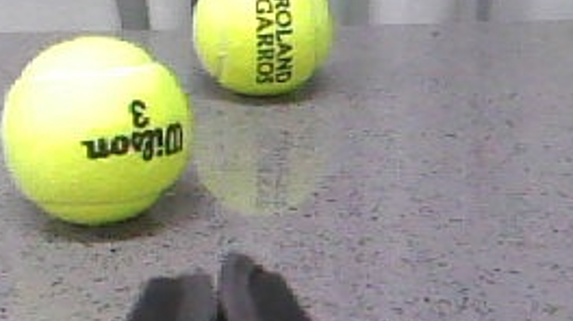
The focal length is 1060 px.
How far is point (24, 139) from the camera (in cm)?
37.0
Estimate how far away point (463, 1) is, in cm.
69.3
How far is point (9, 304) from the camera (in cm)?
34.0
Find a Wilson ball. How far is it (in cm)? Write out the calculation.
Location: (94, 131)
Edge pixels: (95, 35), (95, 224)
Size in pixels = 224 − 35 = 189 px
Actual size ≈ 6.8 cm
Depth = focal length × actual size / size in pixels = 1060 × 6.8 / 189 = 38.1 cm
